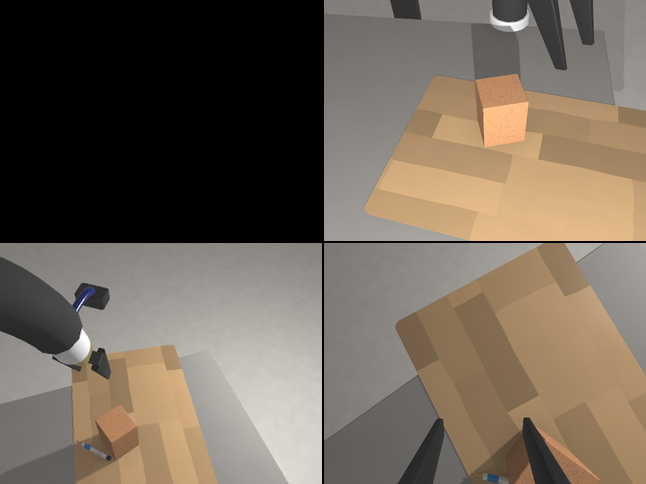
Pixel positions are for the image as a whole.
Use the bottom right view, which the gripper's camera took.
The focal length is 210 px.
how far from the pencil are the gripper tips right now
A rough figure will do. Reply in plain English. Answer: Right now, the pencil is 18 cm from the gripper tips.
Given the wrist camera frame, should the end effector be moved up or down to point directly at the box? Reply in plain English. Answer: For pointing at the box, the required shift in the wrist image is down.
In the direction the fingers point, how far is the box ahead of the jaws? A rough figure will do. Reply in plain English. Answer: Looking down the gripper's axis, the fingertips are behind the box by 3 cm.
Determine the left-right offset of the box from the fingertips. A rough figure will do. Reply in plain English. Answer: The arm's lateral step to align the jaws with the box is 9 cm right.
